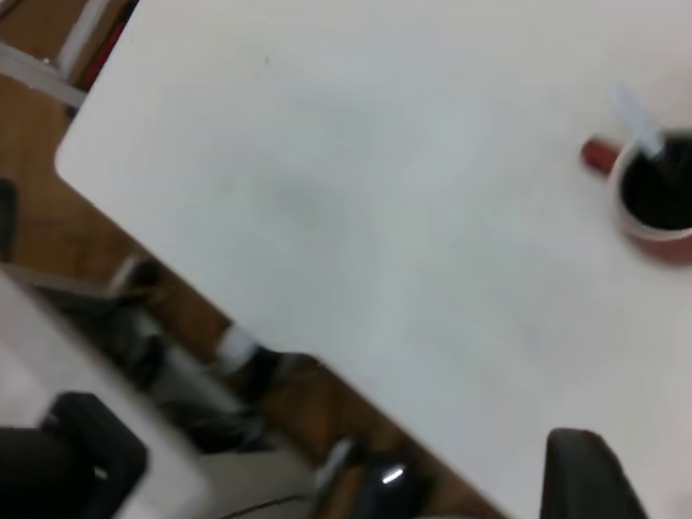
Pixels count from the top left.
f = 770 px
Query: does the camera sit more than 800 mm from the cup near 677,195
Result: no
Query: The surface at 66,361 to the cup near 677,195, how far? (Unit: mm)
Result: around 985 mm
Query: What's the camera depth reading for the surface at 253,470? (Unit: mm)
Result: around 1291 mm
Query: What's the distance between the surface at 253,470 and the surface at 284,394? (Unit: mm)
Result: around 316 mm
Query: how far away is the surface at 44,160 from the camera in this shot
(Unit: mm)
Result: around 2039 mm
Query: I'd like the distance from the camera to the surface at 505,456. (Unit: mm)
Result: around 613 mm
